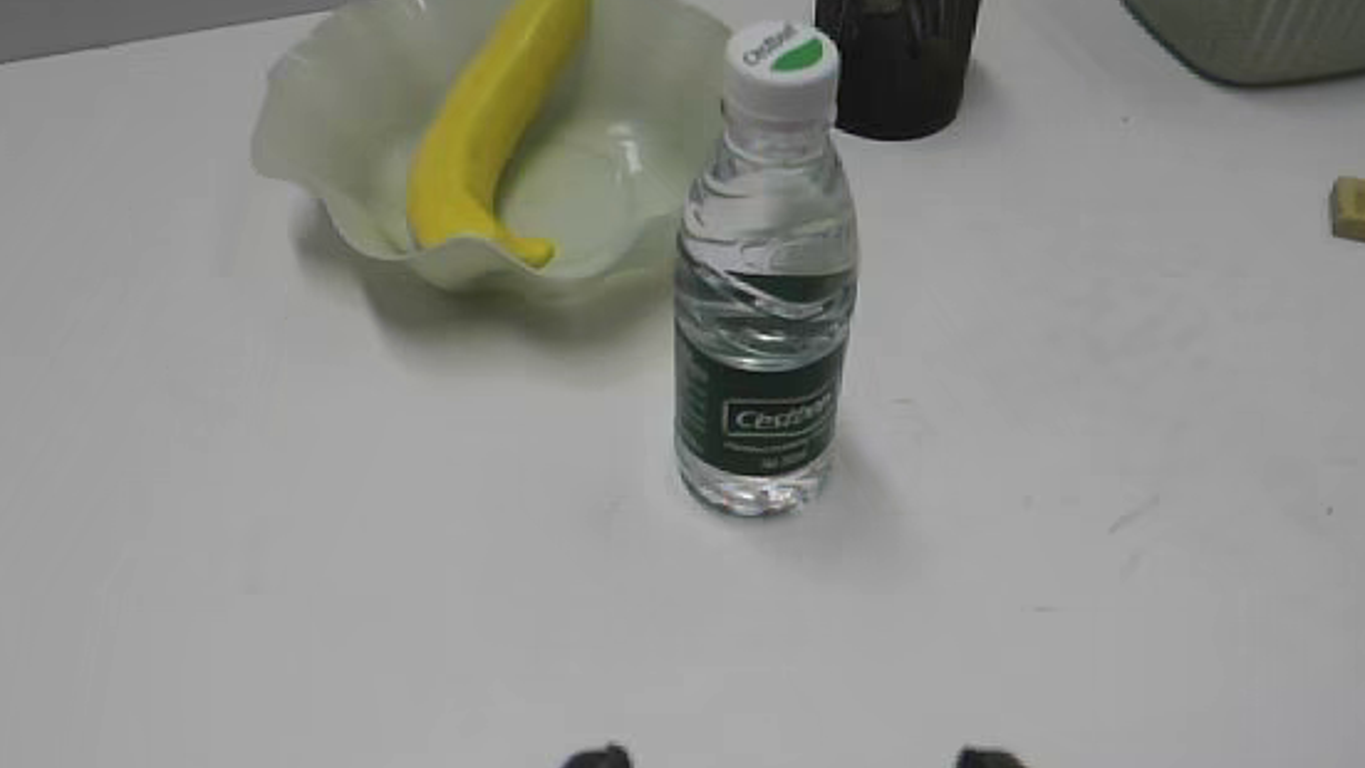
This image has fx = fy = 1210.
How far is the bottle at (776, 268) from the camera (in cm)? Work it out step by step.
Physical size ≈ 5.4 cm
Edges: (677, 268), (855, 268)
Size in pixels = 855 − 677 = 178 px
Distance from the camera = focal length × physical size / size in pixels = 1210 × 5.4 / 178 = 36.7 cm
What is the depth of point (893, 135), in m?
0.601
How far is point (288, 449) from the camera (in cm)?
45.8
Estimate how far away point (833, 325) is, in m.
0.381
